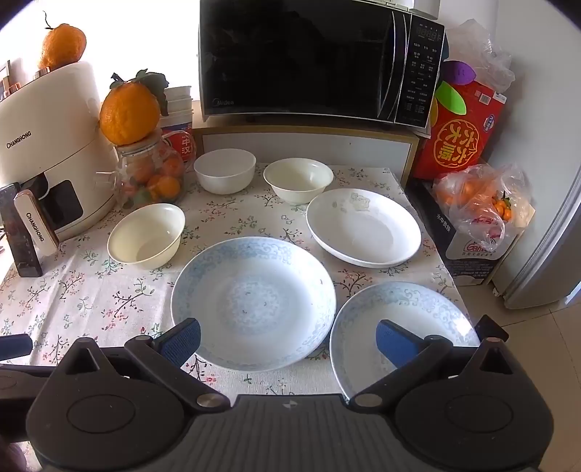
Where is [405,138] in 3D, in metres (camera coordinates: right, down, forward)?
(0.252, -0.263, 0.521)

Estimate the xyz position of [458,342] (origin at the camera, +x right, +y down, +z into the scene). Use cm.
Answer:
(19.1, 9.7, 25.5)

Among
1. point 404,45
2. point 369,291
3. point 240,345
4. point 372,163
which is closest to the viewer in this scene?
point 240,345

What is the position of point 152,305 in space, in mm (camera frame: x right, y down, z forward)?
(-164, 57, 285)

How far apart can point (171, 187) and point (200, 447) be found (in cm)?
42.5

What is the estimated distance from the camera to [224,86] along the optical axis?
396 millimetres

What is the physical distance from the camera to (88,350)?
2.63 inches

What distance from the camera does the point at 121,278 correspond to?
308 mm

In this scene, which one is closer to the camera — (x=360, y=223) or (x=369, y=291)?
(x=369, y=291)

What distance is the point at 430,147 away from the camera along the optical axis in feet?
2.069

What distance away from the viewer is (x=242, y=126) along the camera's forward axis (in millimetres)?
499

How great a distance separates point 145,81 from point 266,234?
0.991 feet

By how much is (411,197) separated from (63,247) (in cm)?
89.4

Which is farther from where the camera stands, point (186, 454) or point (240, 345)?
point (240, 345)

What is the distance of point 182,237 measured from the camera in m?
0.364

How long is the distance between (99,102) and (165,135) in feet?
0.535

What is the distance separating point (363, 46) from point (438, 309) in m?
0.444

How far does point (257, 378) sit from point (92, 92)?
1.651 feet

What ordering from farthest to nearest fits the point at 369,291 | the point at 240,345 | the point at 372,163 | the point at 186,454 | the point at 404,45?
the point at 372,163 → the point at 404,45 → the point at 369,291 → the point at 240,345 → the point at 186,454

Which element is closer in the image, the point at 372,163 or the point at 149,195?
the point at 149,195

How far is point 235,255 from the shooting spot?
1.087 ft

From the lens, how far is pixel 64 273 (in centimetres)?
30.2

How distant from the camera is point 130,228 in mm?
333
